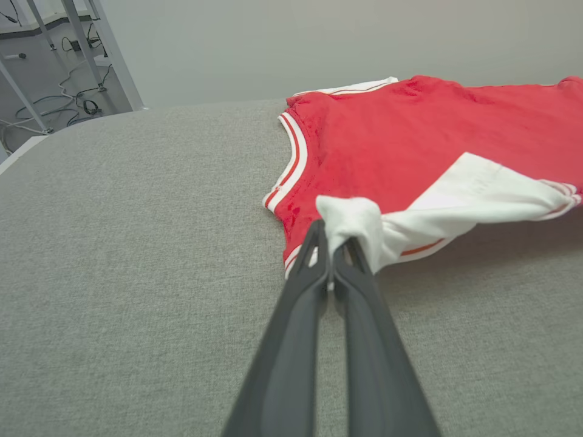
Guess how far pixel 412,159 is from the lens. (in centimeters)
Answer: 25.9 cm
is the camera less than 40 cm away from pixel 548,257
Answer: yes
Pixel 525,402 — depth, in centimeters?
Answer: 14.5 cm
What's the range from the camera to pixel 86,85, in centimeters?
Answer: 151.3 cm
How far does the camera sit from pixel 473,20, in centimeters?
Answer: 51.7 cm
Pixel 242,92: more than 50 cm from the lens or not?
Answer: yes
